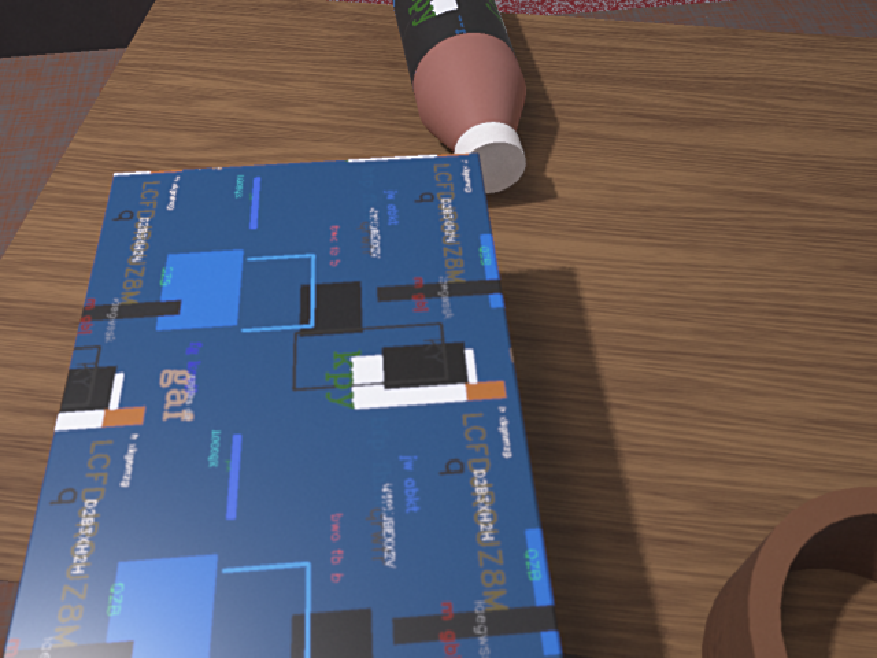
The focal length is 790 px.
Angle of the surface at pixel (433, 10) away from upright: 63°
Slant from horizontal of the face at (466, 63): 25°
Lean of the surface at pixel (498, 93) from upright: 56°
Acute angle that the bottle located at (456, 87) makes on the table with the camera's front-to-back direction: 9°
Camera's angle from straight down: 36°
